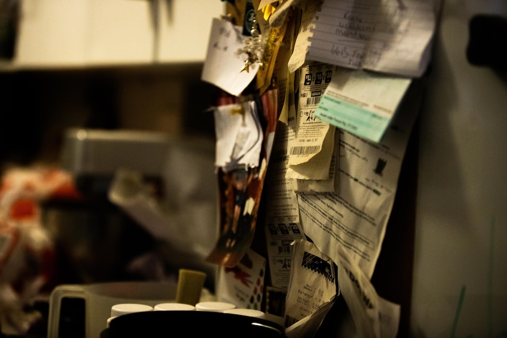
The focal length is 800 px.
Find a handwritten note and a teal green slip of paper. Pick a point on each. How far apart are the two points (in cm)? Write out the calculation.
Handwritten note: at (226, 59), depth ≈ 114.2 cm
Teal green slip of paper: at (352, 118), depth ≈ 84.1 cm
Offset across the image ≈ 17.5 cm
Depth offset = 114.2 − 84.1 = 30.1 cm
Straight-line distance = √(offset across the image² + depth offset²) = √(17.5² + 30.1²) = 34.8 cm
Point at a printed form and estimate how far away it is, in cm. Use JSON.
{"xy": [359, 194], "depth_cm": 86.8}
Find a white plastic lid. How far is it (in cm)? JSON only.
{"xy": [214, 306], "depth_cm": 99.6}
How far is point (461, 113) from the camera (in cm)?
80.8
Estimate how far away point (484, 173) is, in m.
0.797
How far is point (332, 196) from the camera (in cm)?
90.1
